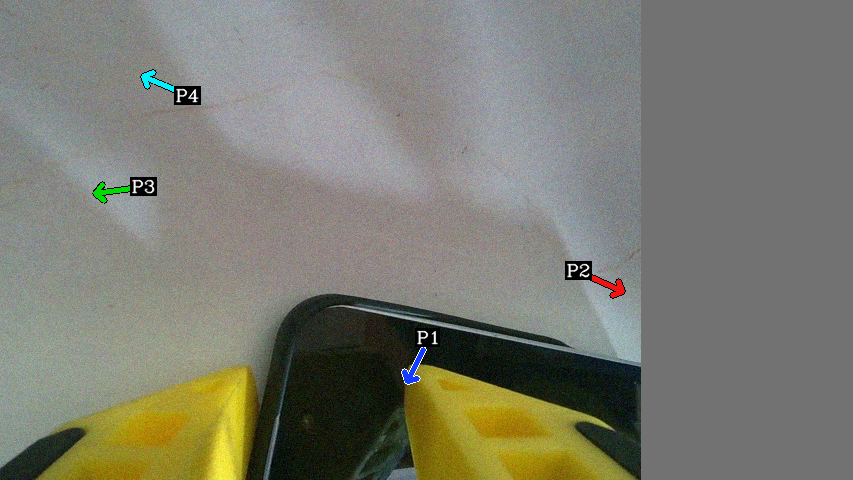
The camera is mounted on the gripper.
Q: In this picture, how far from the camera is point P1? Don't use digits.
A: nine centimetres
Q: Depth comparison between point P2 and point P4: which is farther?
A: point P2
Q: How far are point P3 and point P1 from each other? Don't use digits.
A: eight centimetres
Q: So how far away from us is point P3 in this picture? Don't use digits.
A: nine centimetres
